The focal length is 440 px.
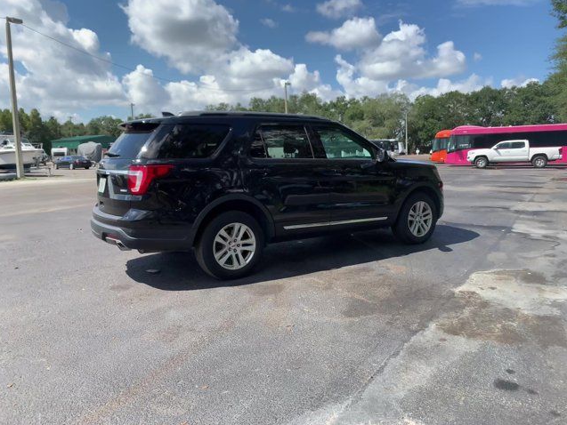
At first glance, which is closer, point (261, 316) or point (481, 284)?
point (261, 316)

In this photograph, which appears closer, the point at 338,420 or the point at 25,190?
the point at 338,420

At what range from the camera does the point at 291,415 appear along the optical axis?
2.58 meters

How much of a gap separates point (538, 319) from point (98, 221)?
4665 millimetres

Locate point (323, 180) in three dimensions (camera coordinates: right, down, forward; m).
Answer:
(0.51, -0.40, 5.56)

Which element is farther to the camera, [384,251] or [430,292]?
[384,251]

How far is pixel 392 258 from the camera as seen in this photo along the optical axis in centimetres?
600

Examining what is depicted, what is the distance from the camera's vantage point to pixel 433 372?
120 inches

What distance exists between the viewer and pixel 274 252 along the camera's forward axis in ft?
21.0

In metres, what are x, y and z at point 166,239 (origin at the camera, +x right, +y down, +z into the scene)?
(-1.25, 0.29, 4.64)

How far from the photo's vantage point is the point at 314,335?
364 cm

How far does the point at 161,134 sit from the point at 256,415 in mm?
3139

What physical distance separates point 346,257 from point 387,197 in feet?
3.44

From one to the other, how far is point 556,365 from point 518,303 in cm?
127

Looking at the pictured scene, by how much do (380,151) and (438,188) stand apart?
1.43 meters

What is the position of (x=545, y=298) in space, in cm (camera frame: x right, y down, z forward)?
(267, 88, 444)

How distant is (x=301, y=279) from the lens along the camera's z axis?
512cm

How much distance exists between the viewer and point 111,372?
3.09 m

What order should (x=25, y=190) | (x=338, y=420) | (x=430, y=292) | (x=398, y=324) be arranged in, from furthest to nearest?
(x=25, y=190)
(x=430, y=292)
(x=398, y=324)
(x=338, y=420)

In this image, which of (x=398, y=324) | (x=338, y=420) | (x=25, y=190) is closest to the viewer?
(x=338, y=420)

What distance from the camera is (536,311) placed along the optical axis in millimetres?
4096

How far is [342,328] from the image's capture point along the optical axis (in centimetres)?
377

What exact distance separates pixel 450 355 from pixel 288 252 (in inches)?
134
